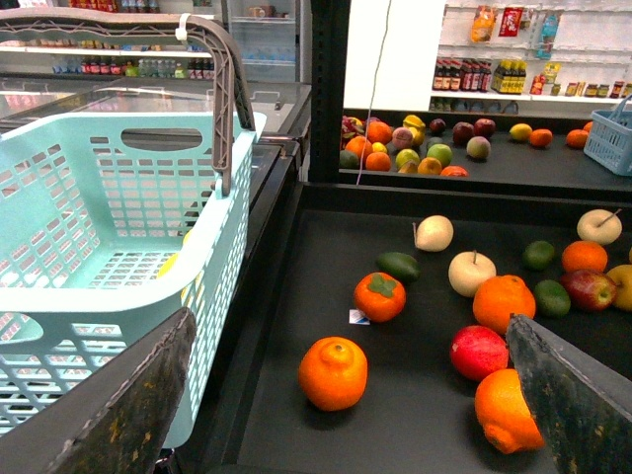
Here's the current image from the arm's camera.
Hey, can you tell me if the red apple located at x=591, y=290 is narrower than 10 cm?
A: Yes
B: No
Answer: A
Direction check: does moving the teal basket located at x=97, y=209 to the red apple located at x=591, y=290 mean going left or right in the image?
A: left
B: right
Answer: B
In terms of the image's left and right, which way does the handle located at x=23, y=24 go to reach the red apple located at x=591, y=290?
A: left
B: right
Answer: B
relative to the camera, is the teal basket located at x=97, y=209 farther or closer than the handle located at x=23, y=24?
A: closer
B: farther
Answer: B
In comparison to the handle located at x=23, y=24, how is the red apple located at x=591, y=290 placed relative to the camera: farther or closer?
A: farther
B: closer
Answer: A
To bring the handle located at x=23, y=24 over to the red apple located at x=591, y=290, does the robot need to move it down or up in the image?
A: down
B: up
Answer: A
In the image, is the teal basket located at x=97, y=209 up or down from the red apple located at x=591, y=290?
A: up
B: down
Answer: A
